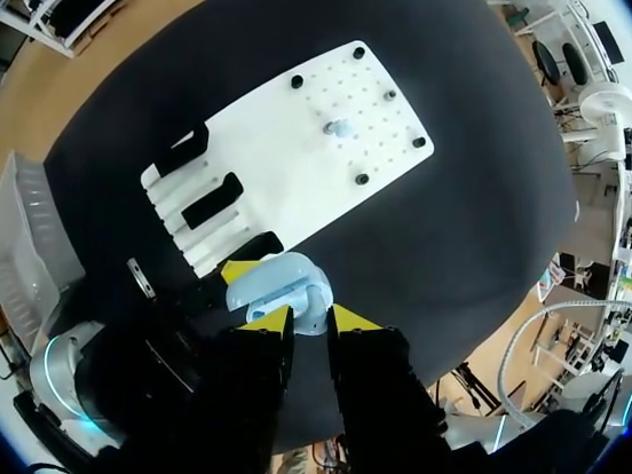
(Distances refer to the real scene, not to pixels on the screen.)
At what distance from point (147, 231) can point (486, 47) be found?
55.6 cm

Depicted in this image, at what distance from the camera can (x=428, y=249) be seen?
26.8 cm

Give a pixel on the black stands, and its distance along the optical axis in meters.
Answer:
[215, 198], 0.203 meters

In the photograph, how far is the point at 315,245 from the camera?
250 millimetres

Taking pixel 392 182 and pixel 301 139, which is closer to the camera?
pixel 301 139

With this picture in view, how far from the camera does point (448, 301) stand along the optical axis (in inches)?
11.33

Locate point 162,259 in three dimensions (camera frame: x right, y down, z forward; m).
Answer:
(-0.174, 0.028, 0.234)

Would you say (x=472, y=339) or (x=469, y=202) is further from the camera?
(x=472, y=339)

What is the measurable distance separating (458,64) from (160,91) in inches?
15.25

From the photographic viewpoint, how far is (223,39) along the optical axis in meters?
0.195

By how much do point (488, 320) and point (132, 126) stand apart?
0.577 metres

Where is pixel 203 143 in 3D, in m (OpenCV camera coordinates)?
(-0.104, -0.084, 0.193)

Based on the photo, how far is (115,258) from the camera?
226 millimetres

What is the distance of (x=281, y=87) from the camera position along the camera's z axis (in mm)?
213

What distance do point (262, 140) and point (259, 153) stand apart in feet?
0.047

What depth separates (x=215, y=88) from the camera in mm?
208

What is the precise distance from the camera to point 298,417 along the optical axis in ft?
0.976

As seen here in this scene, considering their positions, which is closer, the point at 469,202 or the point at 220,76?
the point at 220,76
